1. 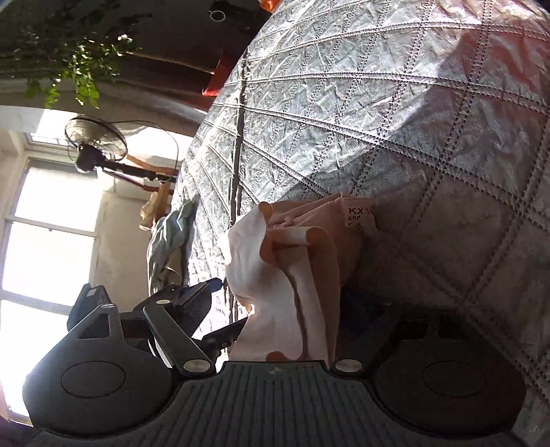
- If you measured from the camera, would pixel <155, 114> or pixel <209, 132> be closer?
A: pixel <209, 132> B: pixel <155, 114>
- A
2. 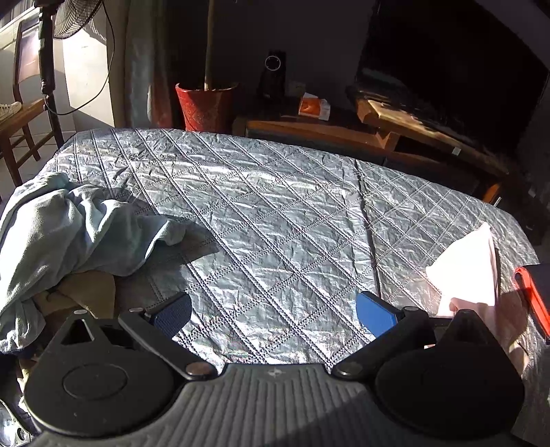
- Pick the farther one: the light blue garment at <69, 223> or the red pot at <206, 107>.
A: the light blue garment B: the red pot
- B
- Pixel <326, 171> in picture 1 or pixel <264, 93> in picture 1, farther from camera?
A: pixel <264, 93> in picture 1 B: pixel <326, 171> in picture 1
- A
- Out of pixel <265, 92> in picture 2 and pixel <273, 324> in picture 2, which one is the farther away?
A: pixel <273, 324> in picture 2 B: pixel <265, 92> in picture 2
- B
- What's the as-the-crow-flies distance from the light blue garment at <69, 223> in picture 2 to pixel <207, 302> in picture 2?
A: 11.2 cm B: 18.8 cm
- B
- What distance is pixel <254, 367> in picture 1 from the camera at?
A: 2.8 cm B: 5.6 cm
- B
